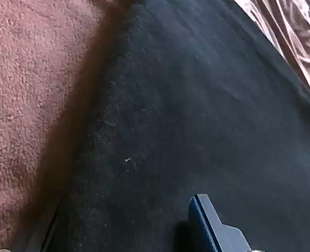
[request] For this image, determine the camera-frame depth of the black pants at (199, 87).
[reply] Approximately 7.3 inches.
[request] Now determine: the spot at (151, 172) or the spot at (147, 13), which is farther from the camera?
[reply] The spot at (147, 13).
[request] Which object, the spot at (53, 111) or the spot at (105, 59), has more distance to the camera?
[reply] The spot at (105, 59).
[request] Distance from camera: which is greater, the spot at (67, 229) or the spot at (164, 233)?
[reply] The spot at (164, 233).
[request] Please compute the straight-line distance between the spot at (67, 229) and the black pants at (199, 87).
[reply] Approximately 4.9 inches.
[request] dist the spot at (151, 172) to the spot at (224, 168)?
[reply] Approximately 2.6 inches.
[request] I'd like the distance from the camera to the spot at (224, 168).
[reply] Approximately 7.0 inches.
